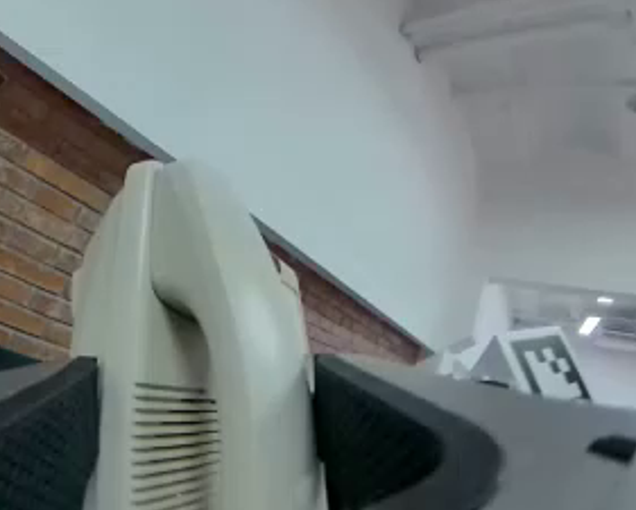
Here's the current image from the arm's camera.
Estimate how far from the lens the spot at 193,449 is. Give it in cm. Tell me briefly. The depth is 8.9 centimetres.
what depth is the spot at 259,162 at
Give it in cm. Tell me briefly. It's roughly 97.1 centimetres from the lens.
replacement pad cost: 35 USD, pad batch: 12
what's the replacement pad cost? The replacement pad cost is 35 USD.
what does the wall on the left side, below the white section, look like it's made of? Brick
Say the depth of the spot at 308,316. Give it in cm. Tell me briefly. Roughly 155.2 centimetres from the viewpoint.
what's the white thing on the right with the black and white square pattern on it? A fiducial marker
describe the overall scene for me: A gripper with dark textured pads is holding an off-white plastic object with a curved handle and a row of slots. Behind it are a brick wall and a large white surface, with a white ceiling at the upper right. A black and white patterned marker and some bright ceiling lights show on the right side.
